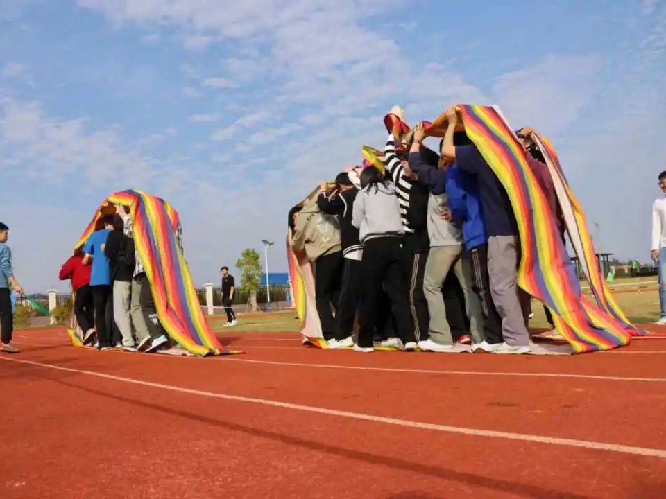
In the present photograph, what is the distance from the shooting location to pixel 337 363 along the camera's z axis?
6.30 meters

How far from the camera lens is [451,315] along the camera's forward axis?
7.36 m

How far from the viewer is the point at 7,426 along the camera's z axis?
375 centimetres

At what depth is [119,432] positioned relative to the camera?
11.3 ft

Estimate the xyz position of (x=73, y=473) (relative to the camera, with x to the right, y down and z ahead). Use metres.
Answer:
(-1.06, 0.92, 2.70)

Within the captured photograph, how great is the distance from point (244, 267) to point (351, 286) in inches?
1277

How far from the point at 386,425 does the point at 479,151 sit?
378cm

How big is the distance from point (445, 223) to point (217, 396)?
3291 millimetres

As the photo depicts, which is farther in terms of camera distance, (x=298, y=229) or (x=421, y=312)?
(x=298, y=229)

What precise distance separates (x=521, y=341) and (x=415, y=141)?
2.39m

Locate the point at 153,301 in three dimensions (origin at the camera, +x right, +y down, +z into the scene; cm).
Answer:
(-236, 68, 867)

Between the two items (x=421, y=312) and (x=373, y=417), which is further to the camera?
(x=421, y=312)

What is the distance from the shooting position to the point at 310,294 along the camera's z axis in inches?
353

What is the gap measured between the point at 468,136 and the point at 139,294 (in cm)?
481

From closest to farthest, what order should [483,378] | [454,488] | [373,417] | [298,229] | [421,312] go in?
1. [454,488]
2. [373,417]
3. [483,378]
4. [421,312]
5. [298,229]

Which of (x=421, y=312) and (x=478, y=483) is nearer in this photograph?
(x=478, y=483)

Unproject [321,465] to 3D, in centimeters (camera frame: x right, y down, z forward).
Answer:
(-5, 86, 261)

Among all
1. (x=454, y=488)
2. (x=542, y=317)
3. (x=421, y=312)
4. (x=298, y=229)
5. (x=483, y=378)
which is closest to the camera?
(x=454, y=488)

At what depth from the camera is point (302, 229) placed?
860 cm

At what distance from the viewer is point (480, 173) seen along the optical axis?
633cm

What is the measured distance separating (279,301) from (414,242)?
117 feet

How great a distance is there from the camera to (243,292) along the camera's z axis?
42.2 m

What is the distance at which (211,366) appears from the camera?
21.6 feet
